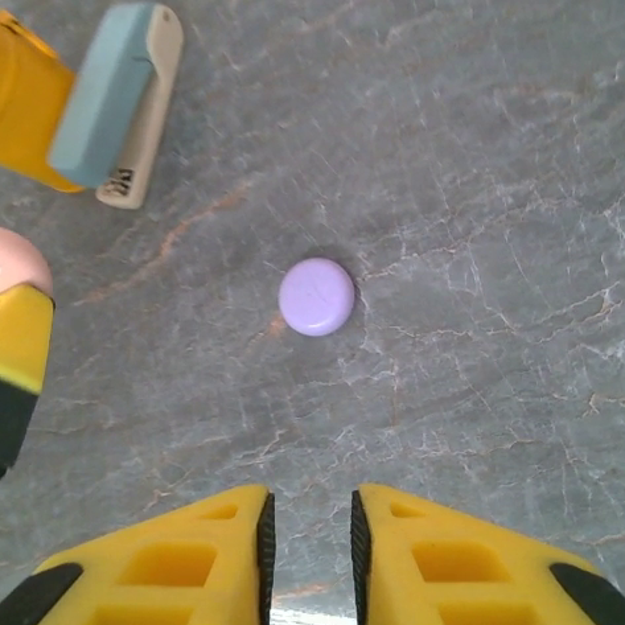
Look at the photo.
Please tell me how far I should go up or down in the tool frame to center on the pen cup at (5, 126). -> Up: 3.5 cm
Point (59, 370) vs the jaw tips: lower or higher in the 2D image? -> Higher
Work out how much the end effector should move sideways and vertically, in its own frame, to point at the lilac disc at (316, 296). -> Right: 0.2 cm; down: 5.8 cm
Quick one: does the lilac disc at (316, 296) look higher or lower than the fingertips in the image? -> Higher
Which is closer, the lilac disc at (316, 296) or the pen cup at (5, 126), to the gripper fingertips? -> Nearer: the lilac disc
